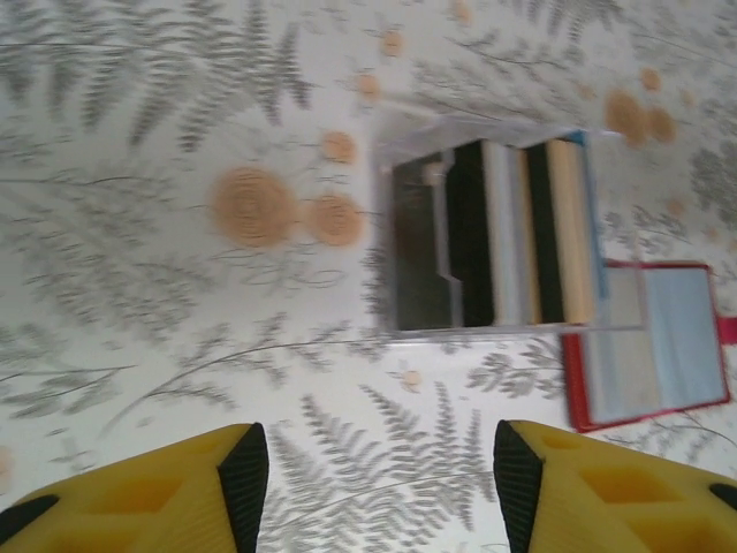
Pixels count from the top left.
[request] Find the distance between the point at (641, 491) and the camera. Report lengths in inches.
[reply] About 2.7 inches.
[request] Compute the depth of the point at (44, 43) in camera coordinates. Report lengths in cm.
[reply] About 18.9 centimeters.
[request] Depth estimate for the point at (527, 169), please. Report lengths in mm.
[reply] Roughly 211 millimeters.
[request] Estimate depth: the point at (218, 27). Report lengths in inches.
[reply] About 8.7 inches.
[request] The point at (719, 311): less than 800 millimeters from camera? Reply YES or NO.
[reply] YES
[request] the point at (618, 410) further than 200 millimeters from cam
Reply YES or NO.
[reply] YES
